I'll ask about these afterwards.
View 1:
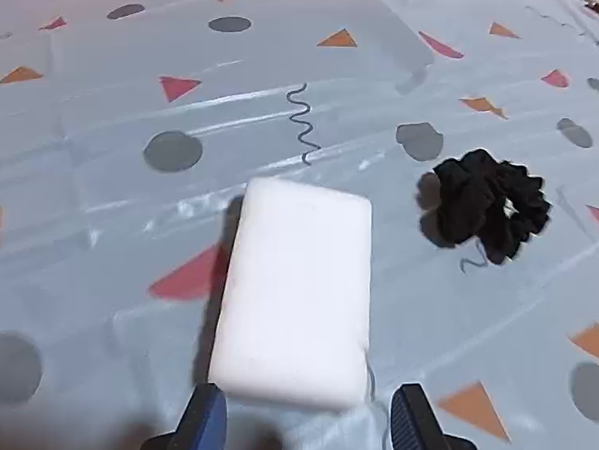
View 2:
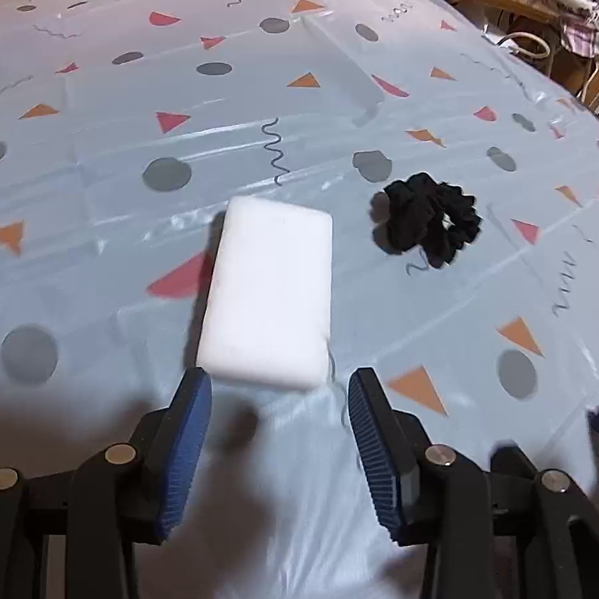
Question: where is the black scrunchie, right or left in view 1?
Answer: right

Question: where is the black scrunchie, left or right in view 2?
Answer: right

